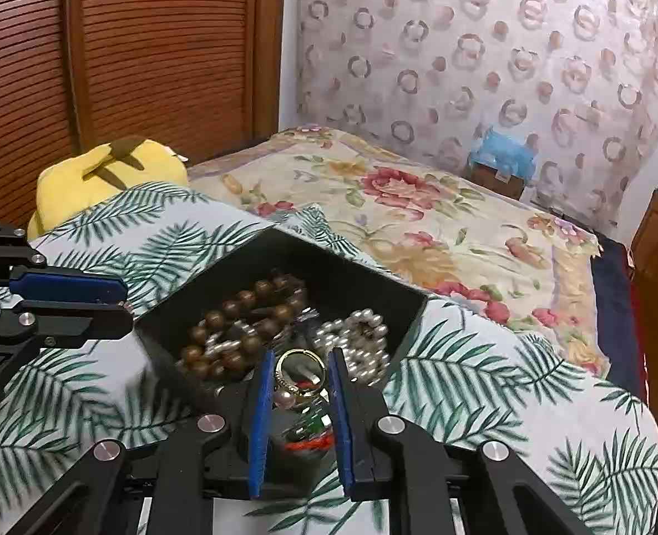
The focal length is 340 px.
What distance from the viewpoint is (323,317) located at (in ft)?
0.821

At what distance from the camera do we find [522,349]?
0.240m

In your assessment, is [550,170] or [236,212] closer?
[236,212]

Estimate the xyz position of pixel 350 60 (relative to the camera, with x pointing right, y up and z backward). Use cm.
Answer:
(15.7, 126.5, -182.3)

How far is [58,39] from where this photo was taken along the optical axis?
50.5cm

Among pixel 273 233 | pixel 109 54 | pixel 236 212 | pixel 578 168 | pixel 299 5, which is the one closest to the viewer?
pixel 273 233

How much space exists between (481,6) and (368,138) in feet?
3.677

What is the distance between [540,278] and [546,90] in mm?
1294

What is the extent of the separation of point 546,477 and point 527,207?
1.198 m

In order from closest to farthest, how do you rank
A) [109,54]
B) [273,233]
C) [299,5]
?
[273,233] → [109,54] → [299,5]

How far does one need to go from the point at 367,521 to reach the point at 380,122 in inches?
83.14

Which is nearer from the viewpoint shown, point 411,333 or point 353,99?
point 411,333

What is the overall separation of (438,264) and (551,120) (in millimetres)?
1419

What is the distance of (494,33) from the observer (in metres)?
1.363

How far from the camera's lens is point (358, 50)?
176.4 cm

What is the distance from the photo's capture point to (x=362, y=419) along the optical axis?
8.6 cm

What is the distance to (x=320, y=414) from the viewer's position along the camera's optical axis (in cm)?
18.8

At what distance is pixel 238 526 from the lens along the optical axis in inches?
5.39

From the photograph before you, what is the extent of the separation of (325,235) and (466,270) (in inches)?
14.02

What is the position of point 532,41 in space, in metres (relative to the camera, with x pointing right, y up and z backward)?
(1.111, 1.195, -1.279)

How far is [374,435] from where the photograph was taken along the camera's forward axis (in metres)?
0.077

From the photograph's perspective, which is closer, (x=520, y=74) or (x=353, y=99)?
(x=520, y=74)

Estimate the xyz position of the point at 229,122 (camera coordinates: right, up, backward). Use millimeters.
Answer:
(-370, 560, -1191)
